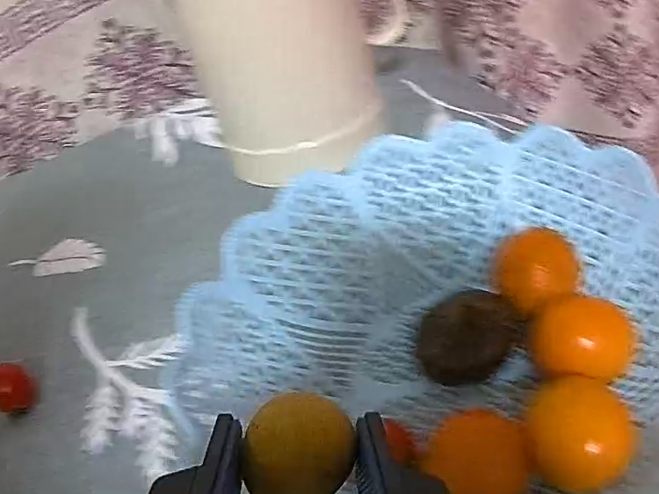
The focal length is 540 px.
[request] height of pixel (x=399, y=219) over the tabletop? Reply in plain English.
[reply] It's 2.4 cm up.
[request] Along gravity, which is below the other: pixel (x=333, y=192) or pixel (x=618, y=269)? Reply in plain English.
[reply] It's pixel (x=618, y=269).
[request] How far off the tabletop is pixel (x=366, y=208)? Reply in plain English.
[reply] Its height is 3.2 cm.
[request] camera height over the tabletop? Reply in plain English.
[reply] The camera is at 18.8 cm.
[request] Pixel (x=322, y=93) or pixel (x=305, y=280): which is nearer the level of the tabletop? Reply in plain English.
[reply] Pixel (x=305, y=280) is lower.
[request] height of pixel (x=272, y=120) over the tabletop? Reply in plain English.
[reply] It's 4.2 cm up.
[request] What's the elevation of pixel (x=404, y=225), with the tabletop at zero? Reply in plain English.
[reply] It's 2.1 cm up.
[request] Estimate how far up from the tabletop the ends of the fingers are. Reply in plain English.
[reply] I'd estimate 7.6 cm.
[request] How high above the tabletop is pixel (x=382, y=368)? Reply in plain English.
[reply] Its height is 0.0 cm.
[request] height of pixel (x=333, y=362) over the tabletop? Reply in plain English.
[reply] Its height is 0.0 cm.
